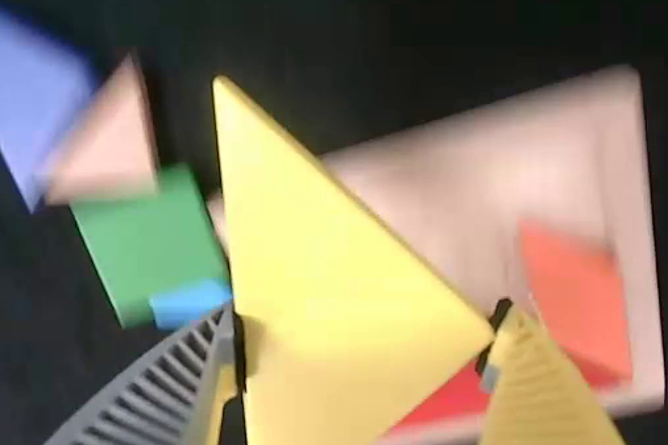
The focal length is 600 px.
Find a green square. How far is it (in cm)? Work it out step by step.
Position in the image: (152, 245)
Edges: (95, 267), (209, 223)
Apparent span = √((209 − 95)² + (267 − 223)²) = 122 px
Actual span ≈ 3.8 cm
Distance = focal length × actual span / apparent span = 600 × 3.8 / 122 = 18.7 cm
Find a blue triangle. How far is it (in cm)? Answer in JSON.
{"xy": [29, 83], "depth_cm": 16.0}
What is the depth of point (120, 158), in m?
0.17
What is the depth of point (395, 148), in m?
0.17
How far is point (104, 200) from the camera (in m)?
0.18
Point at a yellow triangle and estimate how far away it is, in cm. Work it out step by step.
Position in the image: (356, 331)
Edges: (236, 307), (448, 286)
Apparent span = √((448 − 236)² + (307 − 286)²) = 213 px
Actual span ≈ 4.1 cm
Distance = focal length × actual span / apparent span = 600 × 4.1 / 213 = 11.5 cm
